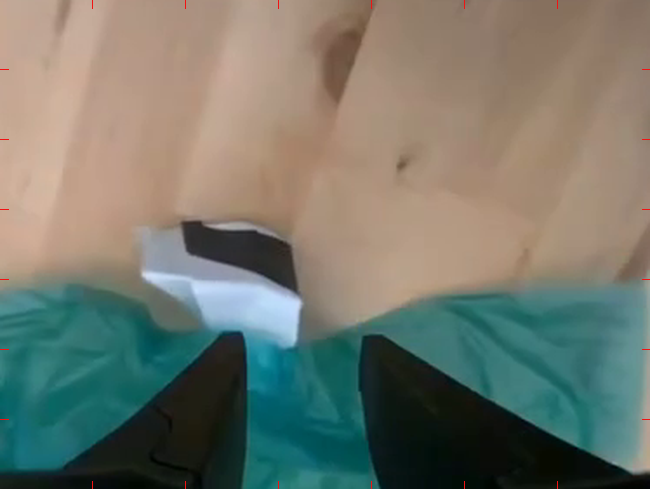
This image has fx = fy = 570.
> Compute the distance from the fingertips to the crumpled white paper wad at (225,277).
7.3 cm
